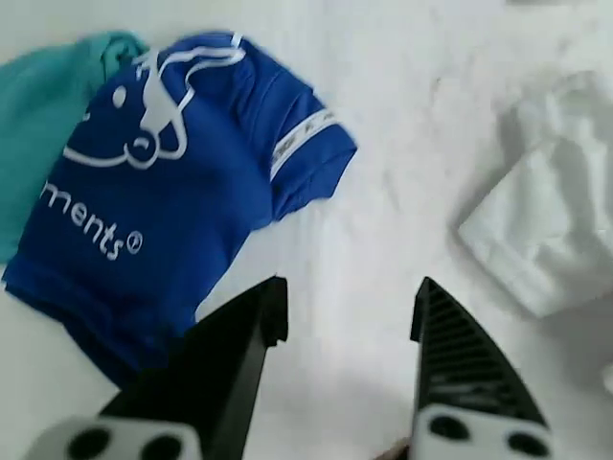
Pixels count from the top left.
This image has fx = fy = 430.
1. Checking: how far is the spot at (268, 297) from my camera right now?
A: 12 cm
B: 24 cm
A
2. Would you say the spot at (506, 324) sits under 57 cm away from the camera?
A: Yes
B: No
A
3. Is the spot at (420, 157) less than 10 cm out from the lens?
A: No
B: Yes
A
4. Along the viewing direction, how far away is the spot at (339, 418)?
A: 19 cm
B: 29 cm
B
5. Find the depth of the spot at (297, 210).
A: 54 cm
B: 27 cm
B
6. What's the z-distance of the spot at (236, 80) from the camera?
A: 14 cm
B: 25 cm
B
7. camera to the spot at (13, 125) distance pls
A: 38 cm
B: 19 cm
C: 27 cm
C
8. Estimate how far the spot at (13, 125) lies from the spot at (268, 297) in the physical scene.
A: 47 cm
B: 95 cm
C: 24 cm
C
